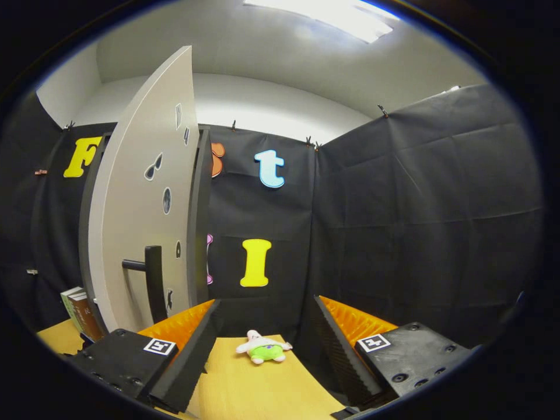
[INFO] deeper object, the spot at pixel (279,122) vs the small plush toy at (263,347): The spot at pixel (279,122)
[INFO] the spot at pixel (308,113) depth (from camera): 1.43 meters
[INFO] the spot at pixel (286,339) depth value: 0.95 meters
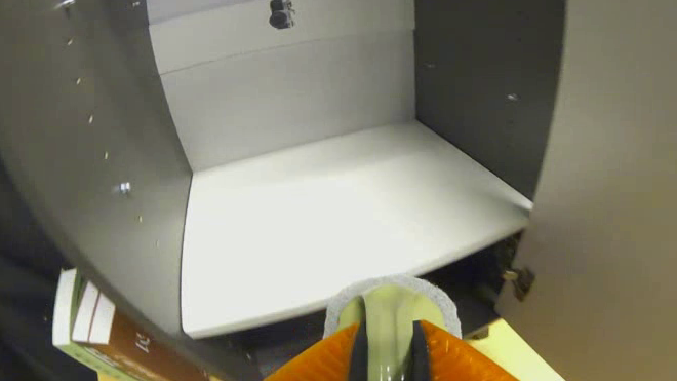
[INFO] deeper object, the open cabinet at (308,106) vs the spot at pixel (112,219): The open cabinet at (308,106)
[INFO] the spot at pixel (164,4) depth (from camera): 0.31 meters
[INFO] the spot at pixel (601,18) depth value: 0.14 meters
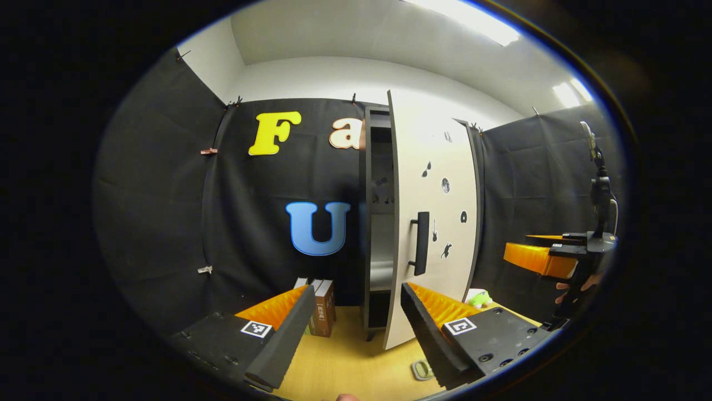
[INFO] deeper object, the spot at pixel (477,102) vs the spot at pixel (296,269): The spot at pixel (477,102)
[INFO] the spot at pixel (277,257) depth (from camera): 0.83 meters
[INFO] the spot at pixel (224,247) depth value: 0.72 meters
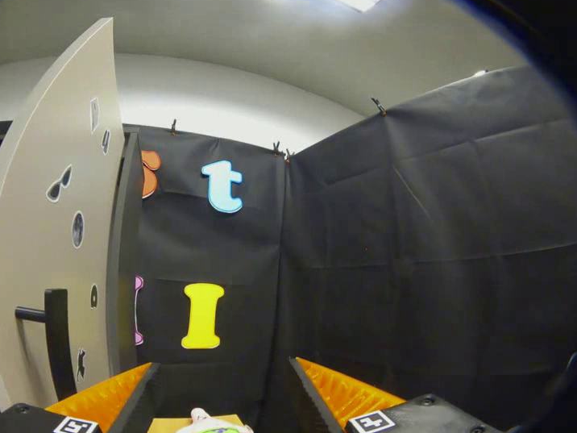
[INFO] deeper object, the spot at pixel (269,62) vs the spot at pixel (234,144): The spot at pixel (269,62)
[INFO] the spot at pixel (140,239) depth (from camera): 0.80 meters
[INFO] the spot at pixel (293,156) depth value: 1.23 meters
